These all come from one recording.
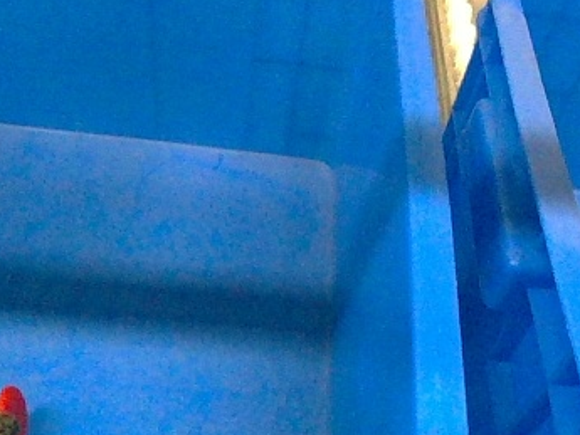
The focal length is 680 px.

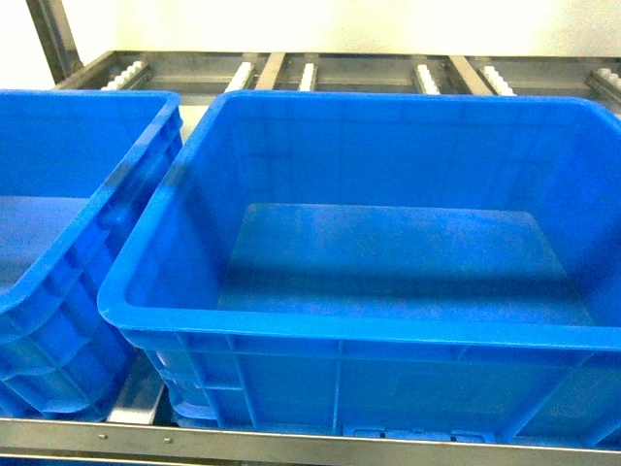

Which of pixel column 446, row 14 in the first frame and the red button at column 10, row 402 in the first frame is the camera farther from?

pixel column 446, row 14 in the first frame

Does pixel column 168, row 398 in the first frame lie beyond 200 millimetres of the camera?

yes

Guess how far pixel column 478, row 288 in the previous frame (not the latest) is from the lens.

308 millimetres

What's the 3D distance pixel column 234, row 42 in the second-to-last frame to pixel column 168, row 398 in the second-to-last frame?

218 millimetres

